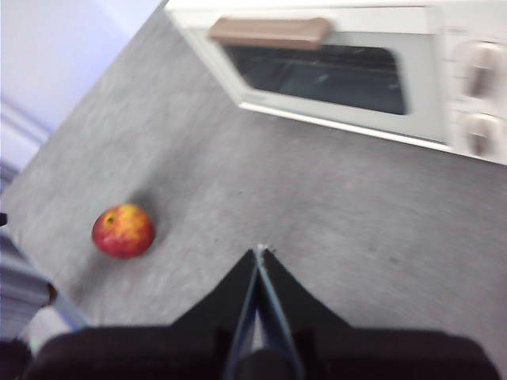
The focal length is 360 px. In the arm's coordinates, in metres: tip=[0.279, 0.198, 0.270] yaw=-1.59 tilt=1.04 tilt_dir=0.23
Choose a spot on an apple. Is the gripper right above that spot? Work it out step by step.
Apple: pixel (123, 229)
Where the gripper would land: (363, 369)
Gap right in the picture ≈ -0.276 m
Gap up in the picture ≈ 0.172 m
Picture right, in the arm's axes = (cos(yaw), sin(yaw)) = (cos(-1.59), sin(-1.59)) = (-0.019, -1.000)
Picture up, in the arm's axes = (-sin(yaw), cos(yaw)) = (1.000, -0.019)
Move = gap right × picture right + gap up × picture up = -0.276 × (-0.019, -1.000) + 0.172 × (1.000, -0.019) = (0.177, 0.273) m
New position = tip + move = (0.279, 0.198) + (0.177, 0.273) = (0.456, 0.471) m
Distance to move = √(0.177² + 0.273²) = 0.325 m
Lined up (within 0.02 m)? 0.325 ≥ 0.02, so no
